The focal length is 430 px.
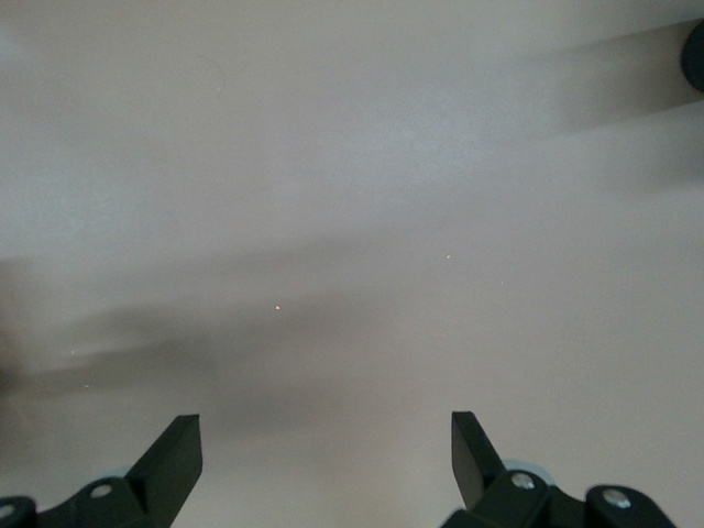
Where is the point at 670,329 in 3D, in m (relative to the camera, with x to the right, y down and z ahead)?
(0.435, 0.088, 0.581)

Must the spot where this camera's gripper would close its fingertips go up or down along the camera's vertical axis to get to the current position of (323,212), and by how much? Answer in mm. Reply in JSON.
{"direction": "up", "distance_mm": 131}

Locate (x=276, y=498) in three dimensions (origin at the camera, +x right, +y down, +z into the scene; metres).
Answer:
(-0.120, 0.358, 0.649)

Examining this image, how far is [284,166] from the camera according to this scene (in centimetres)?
56.6

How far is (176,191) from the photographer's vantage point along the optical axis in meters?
0.576

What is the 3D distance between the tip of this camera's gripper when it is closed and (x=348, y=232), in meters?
0.427

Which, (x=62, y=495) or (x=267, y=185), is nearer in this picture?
(x=267, y=185)

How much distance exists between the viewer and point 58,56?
1.803 feet

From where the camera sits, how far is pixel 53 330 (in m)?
0.614

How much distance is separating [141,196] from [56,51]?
21.0 centimetres

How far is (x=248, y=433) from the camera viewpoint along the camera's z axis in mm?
632

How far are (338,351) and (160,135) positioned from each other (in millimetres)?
380

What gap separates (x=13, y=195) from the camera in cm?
58.4

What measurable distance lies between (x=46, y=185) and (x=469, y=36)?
0.596m

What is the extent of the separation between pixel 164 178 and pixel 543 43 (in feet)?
1.711

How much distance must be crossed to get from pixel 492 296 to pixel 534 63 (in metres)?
0.304

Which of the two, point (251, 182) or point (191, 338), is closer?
point (251, 182)

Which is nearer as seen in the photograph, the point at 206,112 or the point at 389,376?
the point at 206,112

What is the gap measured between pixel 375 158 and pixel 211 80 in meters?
0.236

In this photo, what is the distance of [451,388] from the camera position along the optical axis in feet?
1.997

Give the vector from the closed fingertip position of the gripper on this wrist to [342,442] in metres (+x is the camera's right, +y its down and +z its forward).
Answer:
(-0.007, 0.203, 0.465)

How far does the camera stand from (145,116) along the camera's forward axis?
560mm

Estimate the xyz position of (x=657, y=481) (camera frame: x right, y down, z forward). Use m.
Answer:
(0.445, 0.317, 0.621)

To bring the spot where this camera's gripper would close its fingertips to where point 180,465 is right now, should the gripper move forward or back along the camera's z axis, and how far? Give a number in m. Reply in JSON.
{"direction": "back", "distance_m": 0.032}

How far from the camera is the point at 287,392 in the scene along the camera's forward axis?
61.9cm
